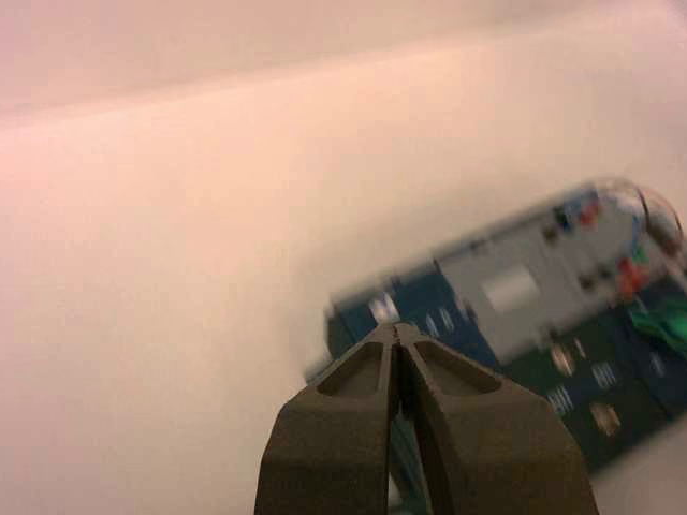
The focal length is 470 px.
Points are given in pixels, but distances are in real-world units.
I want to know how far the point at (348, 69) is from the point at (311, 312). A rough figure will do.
15 inches.
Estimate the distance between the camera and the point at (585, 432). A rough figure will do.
14 inches.
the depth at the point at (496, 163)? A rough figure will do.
23 inches.
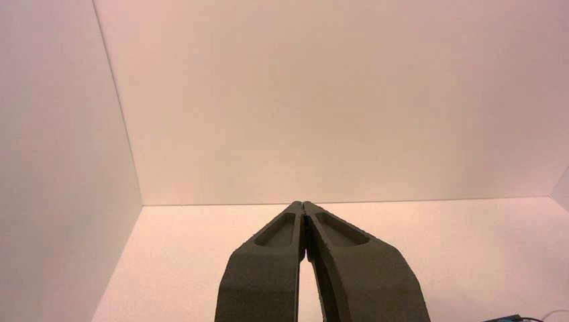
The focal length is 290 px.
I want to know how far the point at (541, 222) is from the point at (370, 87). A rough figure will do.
23 inches.
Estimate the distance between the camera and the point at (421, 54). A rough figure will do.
23 inches.
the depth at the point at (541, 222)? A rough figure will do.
29 inches.
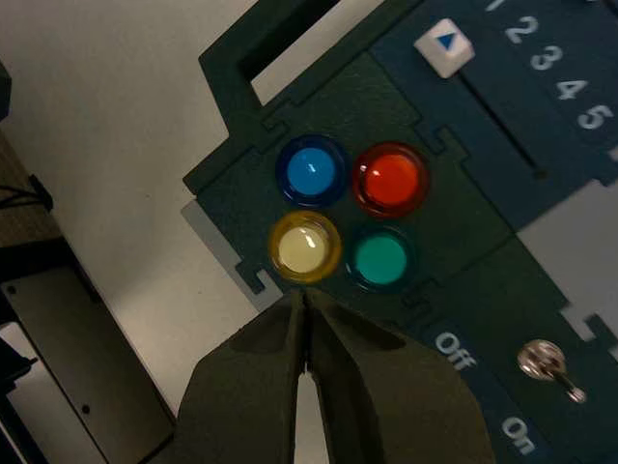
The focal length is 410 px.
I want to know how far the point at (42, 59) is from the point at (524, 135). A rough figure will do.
12 inches.
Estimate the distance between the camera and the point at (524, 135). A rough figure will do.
7 inches.
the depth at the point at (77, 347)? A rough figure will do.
17 inches.
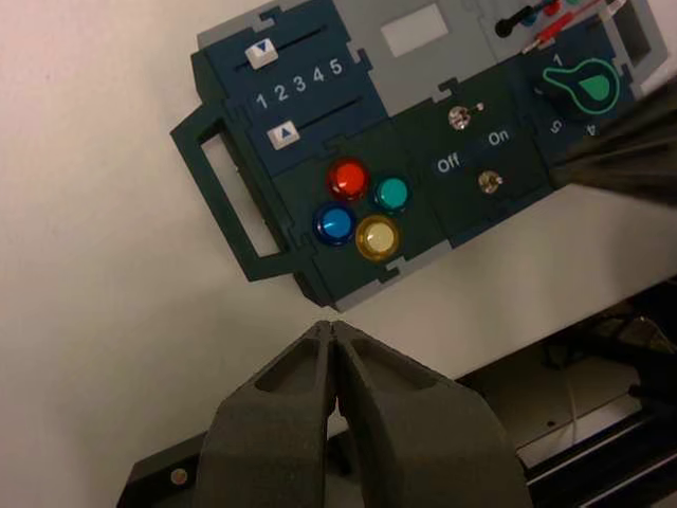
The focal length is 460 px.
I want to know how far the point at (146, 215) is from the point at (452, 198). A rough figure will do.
10 inches.
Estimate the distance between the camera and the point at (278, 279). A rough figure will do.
16 inches.
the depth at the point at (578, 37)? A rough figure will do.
15 inches.
